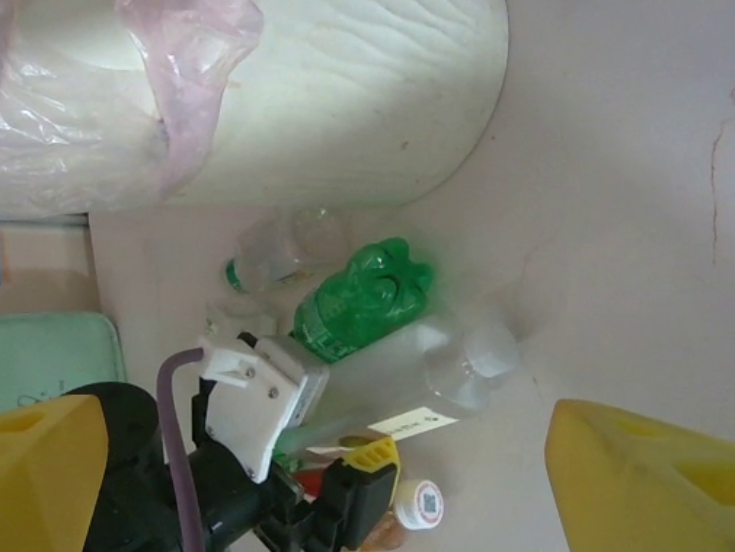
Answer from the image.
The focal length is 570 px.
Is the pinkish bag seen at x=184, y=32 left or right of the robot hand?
Left.
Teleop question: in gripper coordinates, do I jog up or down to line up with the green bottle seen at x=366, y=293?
Down.
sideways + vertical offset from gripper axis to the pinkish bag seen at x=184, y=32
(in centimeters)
5.1 cm left, then 4.0 cm up.
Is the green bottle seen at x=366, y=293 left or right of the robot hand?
Right.
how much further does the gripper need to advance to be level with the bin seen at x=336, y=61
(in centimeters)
21.7 cm.
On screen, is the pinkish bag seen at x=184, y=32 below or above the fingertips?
Above.
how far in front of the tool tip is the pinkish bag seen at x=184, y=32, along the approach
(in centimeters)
14.4 cm.
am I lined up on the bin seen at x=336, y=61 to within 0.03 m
Yes.
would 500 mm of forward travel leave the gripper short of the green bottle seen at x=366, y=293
No.
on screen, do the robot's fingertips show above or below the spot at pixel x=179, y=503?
Above.
